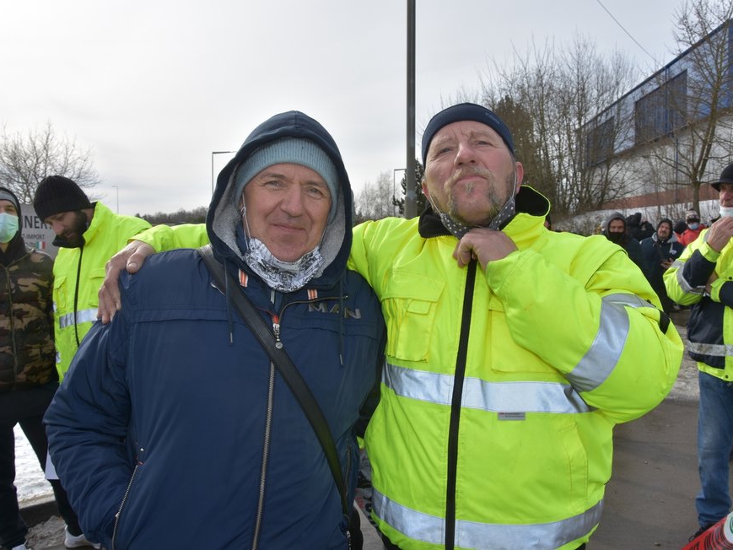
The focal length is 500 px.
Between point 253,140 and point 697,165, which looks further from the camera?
point 697,165

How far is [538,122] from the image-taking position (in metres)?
23.5

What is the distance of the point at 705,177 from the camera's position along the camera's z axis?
16437 millimetres

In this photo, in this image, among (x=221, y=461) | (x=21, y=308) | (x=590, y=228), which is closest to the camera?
(x=221, y=461)

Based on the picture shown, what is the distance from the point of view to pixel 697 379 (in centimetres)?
699

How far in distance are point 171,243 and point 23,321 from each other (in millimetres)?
1960

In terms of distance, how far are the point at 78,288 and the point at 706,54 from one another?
15.8 meters

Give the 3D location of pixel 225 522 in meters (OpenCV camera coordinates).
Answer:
(-0.41, 0.72, 1.46)

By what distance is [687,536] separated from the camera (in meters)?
3.46

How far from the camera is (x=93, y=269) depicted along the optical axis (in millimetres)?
3433

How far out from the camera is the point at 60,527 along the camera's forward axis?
3783 millimetres

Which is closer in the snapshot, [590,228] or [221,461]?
[221,461]

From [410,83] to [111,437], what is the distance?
6.39m

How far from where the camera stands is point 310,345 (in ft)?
5.30

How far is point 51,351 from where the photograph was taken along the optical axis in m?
3.57

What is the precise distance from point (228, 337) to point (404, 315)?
24.0 inches

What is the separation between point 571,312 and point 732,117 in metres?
14.4

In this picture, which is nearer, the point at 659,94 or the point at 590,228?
the point at 659,94

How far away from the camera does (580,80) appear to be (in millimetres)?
23040

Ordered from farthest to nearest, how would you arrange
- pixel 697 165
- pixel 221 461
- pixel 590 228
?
pixel 590 228 → pixel 697 165 → pixel 221 461

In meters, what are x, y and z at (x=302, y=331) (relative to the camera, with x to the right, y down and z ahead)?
(-0.21, 0.19, 1.63)

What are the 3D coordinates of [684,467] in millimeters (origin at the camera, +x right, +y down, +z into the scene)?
(2913, 1764, 4503)

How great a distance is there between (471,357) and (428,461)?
37 cm
